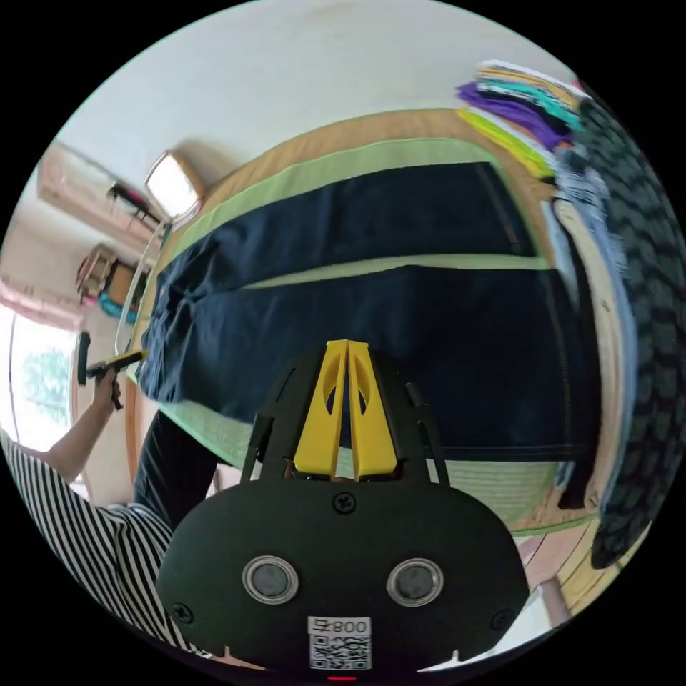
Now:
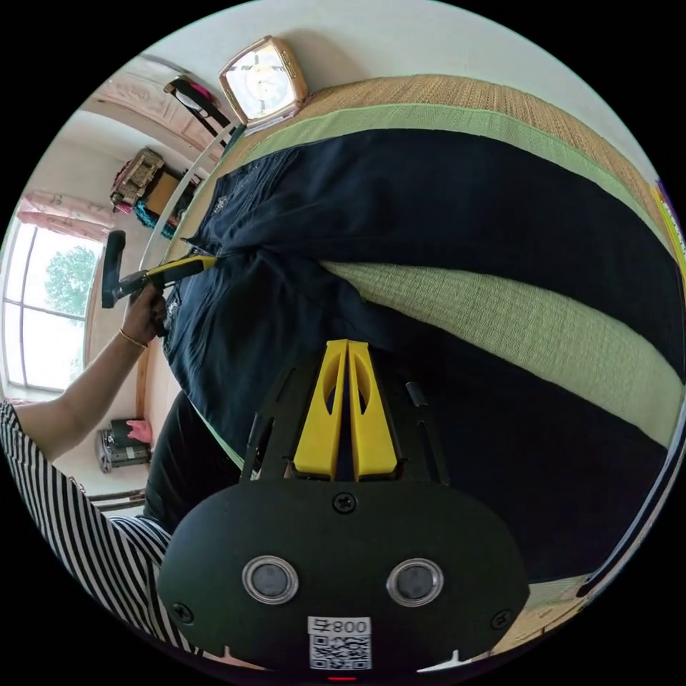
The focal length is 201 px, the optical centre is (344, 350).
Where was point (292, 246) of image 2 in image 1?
[193, 299]
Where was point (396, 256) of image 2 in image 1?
[225, 286]
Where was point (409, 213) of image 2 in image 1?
[231, 265]
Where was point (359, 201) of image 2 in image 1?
[215, 268]
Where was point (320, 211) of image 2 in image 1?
[202, 278]
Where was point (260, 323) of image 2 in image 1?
[184, 339]
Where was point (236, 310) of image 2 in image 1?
[175, 338]
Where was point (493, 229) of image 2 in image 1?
[259, 253]
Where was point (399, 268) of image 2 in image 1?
[227, 291]
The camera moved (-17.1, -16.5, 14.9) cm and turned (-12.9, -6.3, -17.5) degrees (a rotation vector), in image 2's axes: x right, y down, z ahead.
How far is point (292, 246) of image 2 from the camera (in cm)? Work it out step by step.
In image 1: (193, 299)
Lens distortion: too large to triangulate
Depth by eye ≈ 19.3 cm
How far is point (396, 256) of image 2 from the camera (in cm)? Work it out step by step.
In image 1: (225, 286)
Lens distortion: too large to triangulate
Depth by eye ≈ 15.3 cm
